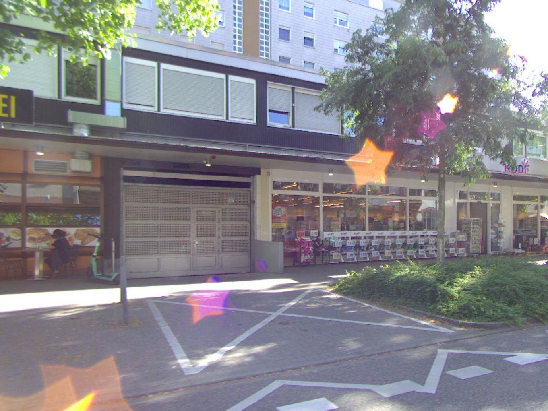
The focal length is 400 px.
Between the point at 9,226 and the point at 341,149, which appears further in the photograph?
the point at 341,149

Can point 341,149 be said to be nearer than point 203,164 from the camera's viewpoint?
No

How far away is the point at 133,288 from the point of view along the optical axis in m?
9.44

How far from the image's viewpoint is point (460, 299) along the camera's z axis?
259 inches

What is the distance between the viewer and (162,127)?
1333 centimetres

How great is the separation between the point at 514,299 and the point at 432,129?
3.85 meters

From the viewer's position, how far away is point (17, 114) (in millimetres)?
9943

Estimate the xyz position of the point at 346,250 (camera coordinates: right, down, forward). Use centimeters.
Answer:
(278, 165, 1501)

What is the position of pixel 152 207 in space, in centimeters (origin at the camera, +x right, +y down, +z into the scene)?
(-396, 7, 1346)

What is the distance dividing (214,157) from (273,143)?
2638 millimetres

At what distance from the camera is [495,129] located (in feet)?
30.0

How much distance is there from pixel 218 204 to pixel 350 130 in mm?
6328

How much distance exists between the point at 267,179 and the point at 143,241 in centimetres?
470

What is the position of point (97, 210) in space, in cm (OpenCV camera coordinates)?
(-517, 16, 1222)

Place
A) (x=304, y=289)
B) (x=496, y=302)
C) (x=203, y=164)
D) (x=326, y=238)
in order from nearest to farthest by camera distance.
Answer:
(x=496, y=302) < (x=304, y=289) < (x=203, y=164) < (x=326, y=238)

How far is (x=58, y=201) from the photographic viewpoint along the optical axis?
14.1 m

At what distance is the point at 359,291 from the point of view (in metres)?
8.55

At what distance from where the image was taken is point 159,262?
44.1 ft

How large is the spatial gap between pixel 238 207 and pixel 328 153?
4167 millimetres

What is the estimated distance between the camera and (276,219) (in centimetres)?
1477

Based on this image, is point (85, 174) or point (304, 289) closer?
point (304, 289)

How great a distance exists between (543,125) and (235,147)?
9.36 metres

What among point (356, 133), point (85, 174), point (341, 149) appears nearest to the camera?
point (356, 133)
